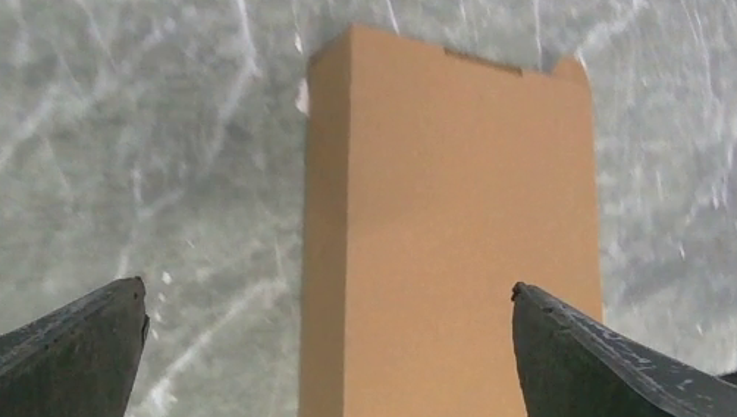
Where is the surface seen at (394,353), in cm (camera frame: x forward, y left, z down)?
(32.3, -1.3, 7.4)

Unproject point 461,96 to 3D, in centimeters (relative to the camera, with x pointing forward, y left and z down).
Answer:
(37.4, -5.4, -6.6)

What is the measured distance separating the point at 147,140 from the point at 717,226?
1.664 ft

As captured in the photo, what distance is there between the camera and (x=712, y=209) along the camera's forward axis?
588 millimetres

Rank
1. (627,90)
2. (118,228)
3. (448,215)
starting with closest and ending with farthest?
(118,228), (448,215), (627,90)

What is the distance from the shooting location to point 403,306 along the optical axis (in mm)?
330

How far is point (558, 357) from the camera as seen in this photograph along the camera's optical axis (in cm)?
11.7

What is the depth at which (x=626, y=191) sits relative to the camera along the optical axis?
0.531 metres

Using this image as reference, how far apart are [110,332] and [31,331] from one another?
2.2cm

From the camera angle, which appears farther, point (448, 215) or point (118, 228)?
point (448, 215)

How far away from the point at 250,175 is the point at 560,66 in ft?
0.849

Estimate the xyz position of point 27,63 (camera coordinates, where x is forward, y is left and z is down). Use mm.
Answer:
(317, 173, -73)

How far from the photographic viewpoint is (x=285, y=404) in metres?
0.356

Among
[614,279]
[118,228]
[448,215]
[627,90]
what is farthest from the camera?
[627,90]

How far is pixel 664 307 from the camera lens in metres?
0.532

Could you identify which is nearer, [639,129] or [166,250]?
[166,250]

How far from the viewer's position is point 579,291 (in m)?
0.394

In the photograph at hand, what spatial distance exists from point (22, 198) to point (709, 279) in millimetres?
546

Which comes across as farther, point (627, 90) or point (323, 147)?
point (627, 90)

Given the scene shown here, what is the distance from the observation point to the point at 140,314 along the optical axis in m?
0.147

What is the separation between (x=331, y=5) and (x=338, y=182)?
141mm

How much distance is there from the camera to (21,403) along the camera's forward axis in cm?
9.2

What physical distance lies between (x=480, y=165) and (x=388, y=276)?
0.093 metres
